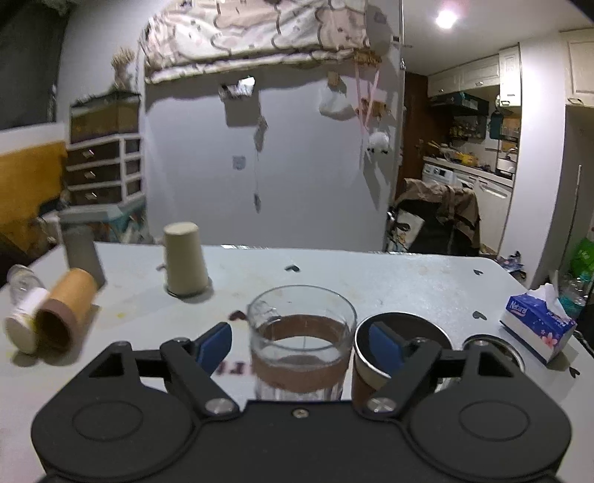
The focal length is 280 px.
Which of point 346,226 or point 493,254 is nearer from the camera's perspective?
point 346,226

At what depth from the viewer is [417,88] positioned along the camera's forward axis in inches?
102.62

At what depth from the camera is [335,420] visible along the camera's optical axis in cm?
5.3

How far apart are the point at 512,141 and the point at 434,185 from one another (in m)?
1.180

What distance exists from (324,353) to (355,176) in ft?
3.420

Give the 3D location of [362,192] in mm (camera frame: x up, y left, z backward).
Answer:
(275, -250, -1130)

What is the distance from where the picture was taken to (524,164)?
127.4 centimetres

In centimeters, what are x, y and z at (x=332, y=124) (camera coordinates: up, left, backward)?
(53.4, -11.7, -101.2)

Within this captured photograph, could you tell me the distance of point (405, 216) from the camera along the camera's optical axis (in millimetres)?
1157

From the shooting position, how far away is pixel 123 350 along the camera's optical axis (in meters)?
0.076

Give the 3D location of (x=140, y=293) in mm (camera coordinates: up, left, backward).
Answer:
(-60, 274, -403)

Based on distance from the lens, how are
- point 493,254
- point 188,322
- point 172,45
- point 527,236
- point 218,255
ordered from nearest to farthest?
1. point 188,322
2. point 218,255
3. point 172,45
4. point 527,236
5. point 493,254

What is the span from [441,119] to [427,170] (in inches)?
30.37

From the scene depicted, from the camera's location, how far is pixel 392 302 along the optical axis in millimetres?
422

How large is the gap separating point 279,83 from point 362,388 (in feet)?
3.600

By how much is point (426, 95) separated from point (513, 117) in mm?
1364

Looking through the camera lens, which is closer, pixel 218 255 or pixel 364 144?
pixel 218 255

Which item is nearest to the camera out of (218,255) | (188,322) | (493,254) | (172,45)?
(188,322)

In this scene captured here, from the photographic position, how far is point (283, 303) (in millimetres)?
206

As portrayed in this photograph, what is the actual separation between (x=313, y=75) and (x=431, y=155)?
97.64 inches

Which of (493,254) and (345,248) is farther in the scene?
(493,254)

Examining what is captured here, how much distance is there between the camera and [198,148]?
1.043 m

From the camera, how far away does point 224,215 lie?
3.828ft
